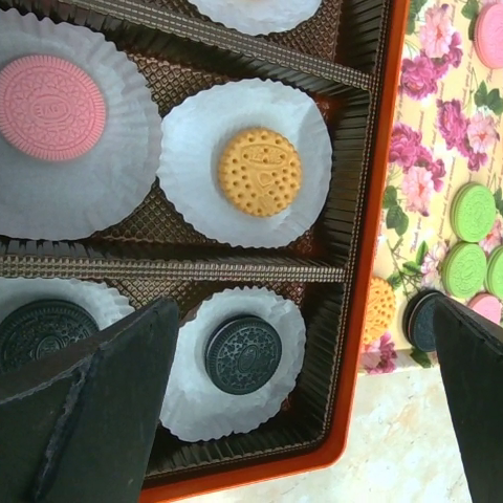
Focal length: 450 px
**Question:** Locate the flowered tray near (461, 100) first; is the pink cookie near (47, 104) on its left or right side in the image?
**Answer:** Left.

**Question:** Is the flowered tray near (461, 100) farther from or closer to the camera than the pink cookie near (47, 104)? State which.
**Answer:** Farther.

